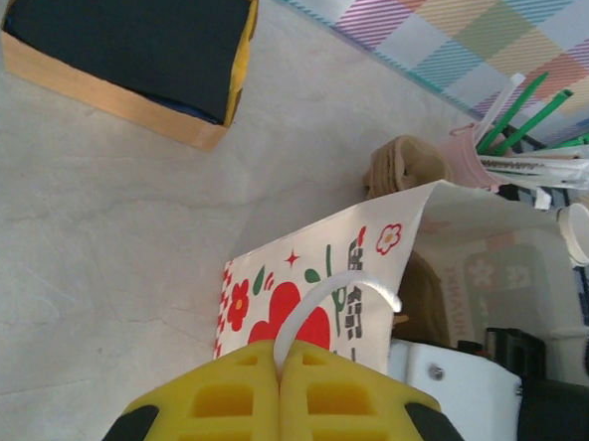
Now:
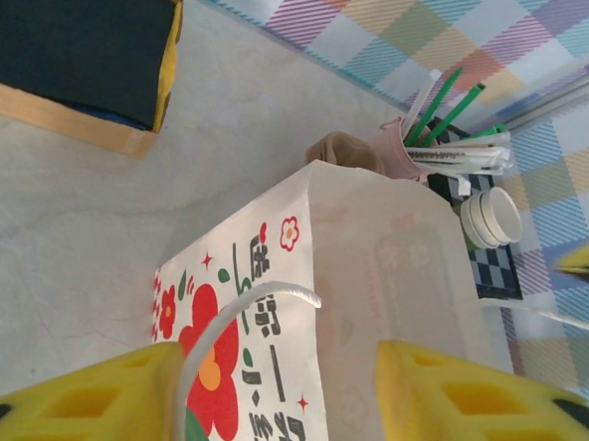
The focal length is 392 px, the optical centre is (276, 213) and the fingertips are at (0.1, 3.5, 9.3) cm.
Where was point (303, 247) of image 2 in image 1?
[398, 253]
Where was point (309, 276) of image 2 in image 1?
[397, 282]
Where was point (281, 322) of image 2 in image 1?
[363, 325]
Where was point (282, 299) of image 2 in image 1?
[368, 302]
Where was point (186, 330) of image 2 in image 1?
[260, 324]
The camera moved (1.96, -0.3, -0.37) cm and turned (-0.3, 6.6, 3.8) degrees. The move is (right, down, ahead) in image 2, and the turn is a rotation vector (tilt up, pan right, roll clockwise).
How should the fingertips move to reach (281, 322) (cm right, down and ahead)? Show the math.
Match in image 1: (363, 325)
Lens distortion: small
With the camera's turn undone = (363, 325) rotated by (0.3, -6.6, -3.8) degrees = (323, 316)
Shift in x = 323 − 281 = 42 px
Pixels from centre = 323 − 276 = 47 px
Depth = (focal length × move right − pixels from centre × move ahead) ÷ shift = (392 × 1.96 − 47 × (-0.37)) ÷ 42 = (768.32 − (-17.39)) ÷ 42 = 785.71 ÷ 42 = 18.7 cm
Right of the camera = (x − centre x) × depth ÷ focal length = (281 − 276) × 18.7 ÷ 392 = 0.2 cm
Down from the camera = (y − centre y) × depth ÷ focal length = (322 − 213) × 18.7 ÷ 392 = 5.2 cm
Offset = (right, down, depth) − fingertips = (0.2, 5.2, 18.7) − (0.1, 3.5, 9.3) = (0.1, 1.7, 9.4) cm
Would closing now pinch that exact spot? no
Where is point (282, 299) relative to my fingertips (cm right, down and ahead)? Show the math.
Match in image 1: (368, 302)
Lens distortion: small
With the camera's turn undone = (368, 302) rotated by (0.3, -6.6, -3.8) degrees = (327, 293)
Shift in x = 327 − 282 = 45 px
Pixels from centre = 327 − 276 = 51 px
Depth = (focal length × move right − pixels from centre × move ahead) ÷ shift = (392 × 1.96 − 51 × (-0.37)) ÷ 45 = (768.32 − (-18.87)) ÷ 45 = 787.19 ÷ 45 = 17.5 cm
Right of the camera = (x − centre x) × depth ÷ focal length = (282 − 276) × 17.5 ÷ 392 = 0.3 cm
Down from the camera = (y − centre y) × depth ÷ focal length = (299 − 213) × 17.5 ÷ 392 = 3.8 cm
Offset = (right, down, depth) − fingertips = (0.3, 3.8, 17.5) − (0.1, 3.5, 9.3) = (0.2, 0.3, 8.2) cm
Would closing now pinch that exact spot? no
